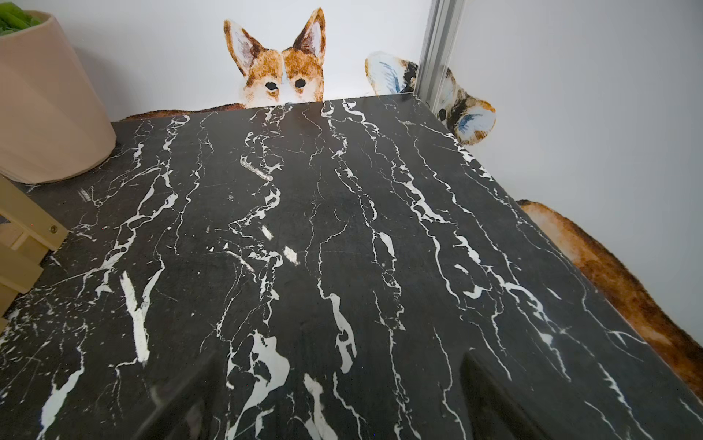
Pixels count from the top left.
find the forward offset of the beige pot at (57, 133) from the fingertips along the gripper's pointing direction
Around 19.2 centimeters to go.
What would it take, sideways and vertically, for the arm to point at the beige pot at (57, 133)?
You'd go 28.6 centimeters left and 5.3 centimeters up.
